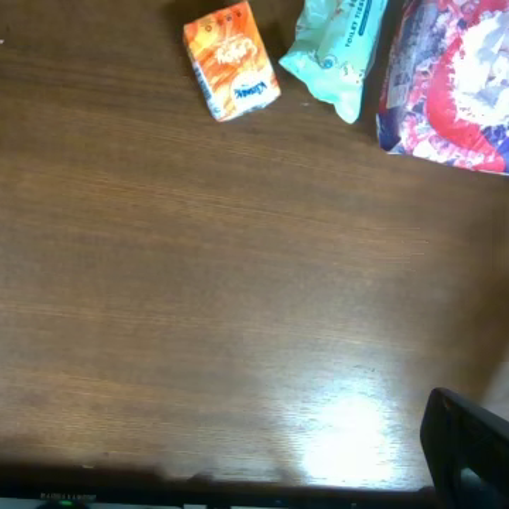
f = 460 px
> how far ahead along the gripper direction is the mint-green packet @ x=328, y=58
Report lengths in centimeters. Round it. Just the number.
30
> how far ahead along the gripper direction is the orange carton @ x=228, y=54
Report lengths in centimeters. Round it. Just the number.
31
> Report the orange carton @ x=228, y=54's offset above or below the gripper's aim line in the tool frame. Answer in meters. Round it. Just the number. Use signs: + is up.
0.06
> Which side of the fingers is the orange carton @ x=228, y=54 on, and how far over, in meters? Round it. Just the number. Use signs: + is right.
0.02
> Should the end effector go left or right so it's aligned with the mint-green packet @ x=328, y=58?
right
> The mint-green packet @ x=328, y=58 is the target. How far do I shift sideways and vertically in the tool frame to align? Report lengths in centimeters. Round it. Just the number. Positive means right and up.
[10, 5]
